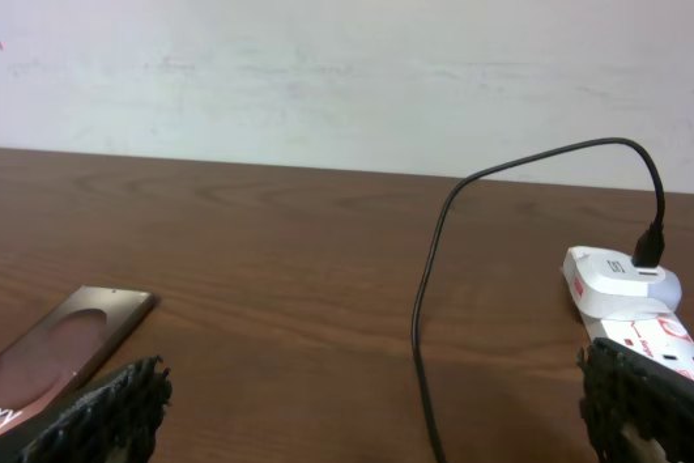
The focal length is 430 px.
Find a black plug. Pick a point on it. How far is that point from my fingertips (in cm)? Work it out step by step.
Where the fingertips would meet: pixel (357, 389), depth: about 9.5 cm
Black plug: pixel (651, 241), depth: about 30.9 cm
Ahead = object depth - fingertip depth = 30.9 - 9.5 = 21.4 cm
Right of the fingertips: about 21.5 cm
Down from the fingertips: about -2.9 cm
Distance = sqrt(ahead^2 + right^2 + down^2) = sqrt(21.4^2 + 21.5^2 + (-2.9)^2) = 30.5 cm
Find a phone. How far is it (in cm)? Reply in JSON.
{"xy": [43, 366], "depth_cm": 30.5}
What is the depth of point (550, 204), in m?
0.534
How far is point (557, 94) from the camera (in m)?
0.535
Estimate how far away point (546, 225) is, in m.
0.492
